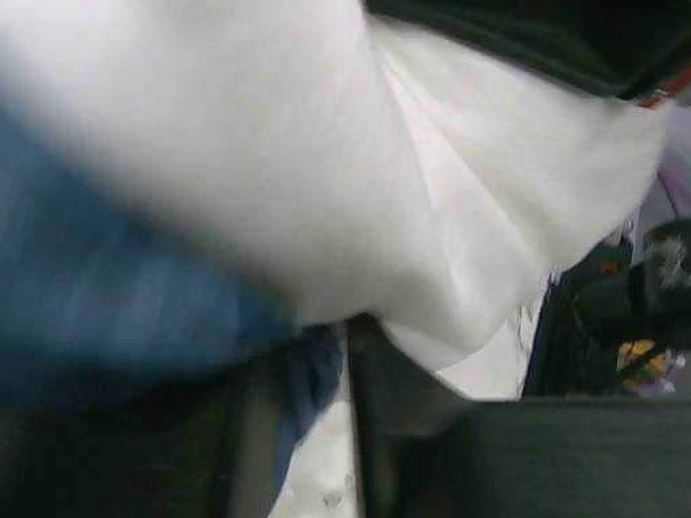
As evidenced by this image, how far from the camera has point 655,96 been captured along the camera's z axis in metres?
0.117

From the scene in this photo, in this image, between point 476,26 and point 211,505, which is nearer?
point 211,505

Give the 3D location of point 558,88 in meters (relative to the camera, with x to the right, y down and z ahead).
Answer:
(0.050, -0.040, 0.122)

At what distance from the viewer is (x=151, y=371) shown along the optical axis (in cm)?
9.0

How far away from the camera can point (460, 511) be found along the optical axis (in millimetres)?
38

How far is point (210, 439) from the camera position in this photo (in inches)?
2.74

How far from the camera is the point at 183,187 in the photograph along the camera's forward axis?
0.085 metres

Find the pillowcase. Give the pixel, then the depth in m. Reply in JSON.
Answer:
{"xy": [42, 258], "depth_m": 0.080}

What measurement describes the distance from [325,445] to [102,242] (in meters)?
0.283

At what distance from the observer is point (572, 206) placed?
138 mm

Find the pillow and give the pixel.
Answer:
[309,123]

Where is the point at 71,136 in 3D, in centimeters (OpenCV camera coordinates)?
(-4.2, -1.9, 7.9)

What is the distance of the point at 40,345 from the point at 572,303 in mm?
455

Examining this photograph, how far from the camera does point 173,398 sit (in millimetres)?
81

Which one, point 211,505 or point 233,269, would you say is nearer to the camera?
point 211,505

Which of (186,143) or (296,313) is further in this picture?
(296,313)

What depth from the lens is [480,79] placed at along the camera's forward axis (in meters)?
0.117

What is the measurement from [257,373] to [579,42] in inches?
3.91
